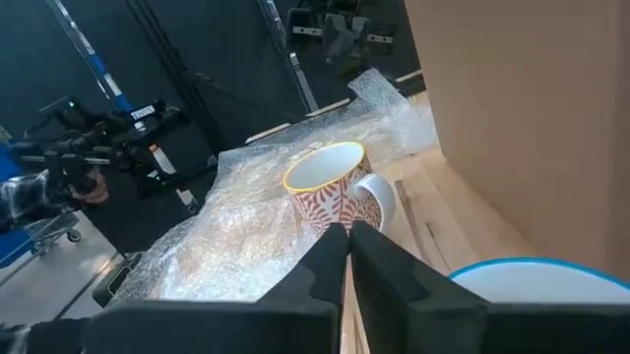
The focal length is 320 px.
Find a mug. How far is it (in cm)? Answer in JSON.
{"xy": [340, 193], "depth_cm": 26.9}
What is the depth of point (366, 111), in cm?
71.6
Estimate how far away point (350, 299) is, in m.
0.286
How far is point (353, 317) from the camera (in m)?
0.271
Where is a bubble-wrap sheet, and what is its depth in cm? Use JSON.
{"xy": [223, 256], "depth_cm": 43.7}
